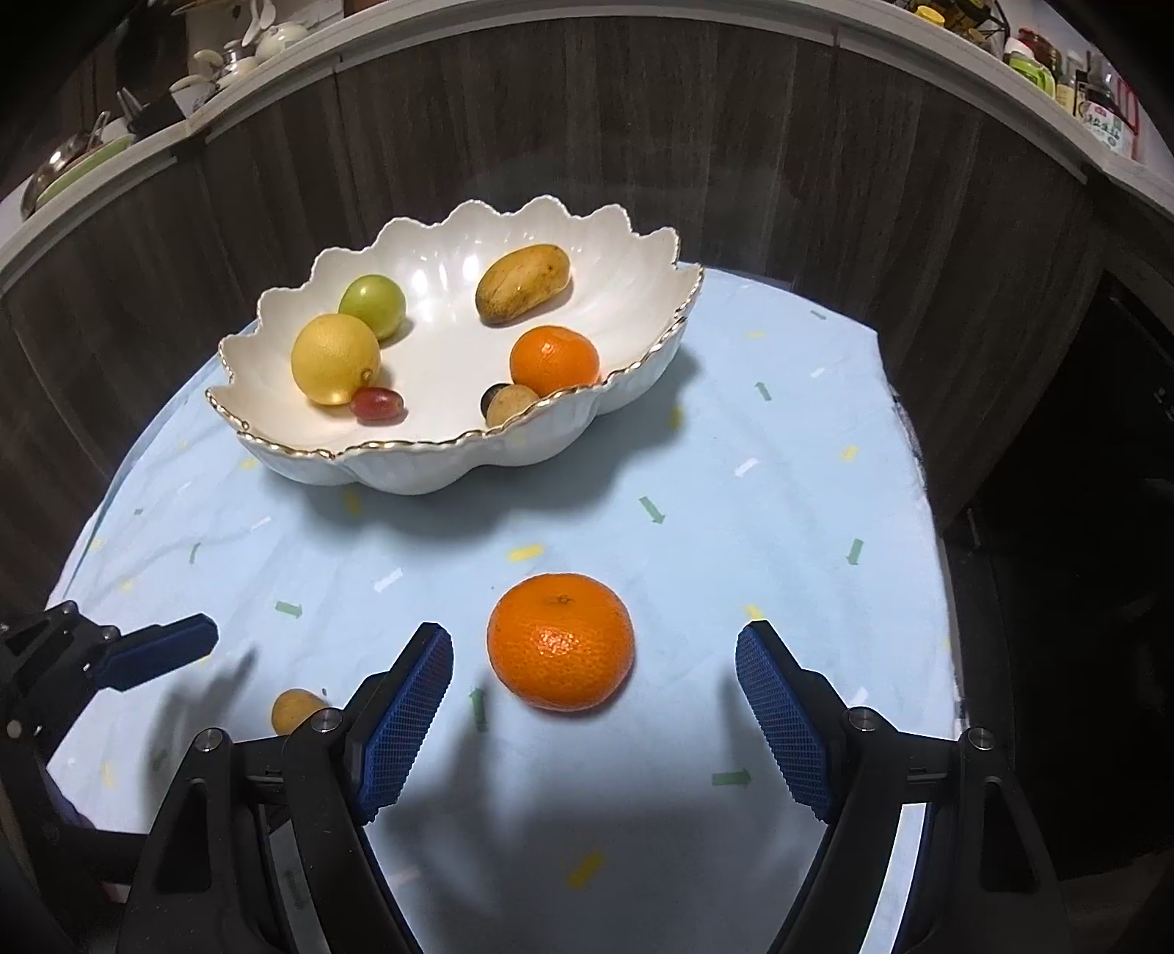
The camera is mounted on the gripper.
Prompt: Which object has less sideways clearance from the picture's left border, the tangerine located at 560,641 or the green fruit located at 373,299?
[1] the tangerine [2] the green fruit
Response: 2

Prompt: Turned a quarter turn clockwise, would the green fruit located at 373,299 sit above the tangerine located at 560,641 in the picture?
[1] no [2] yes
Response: 2

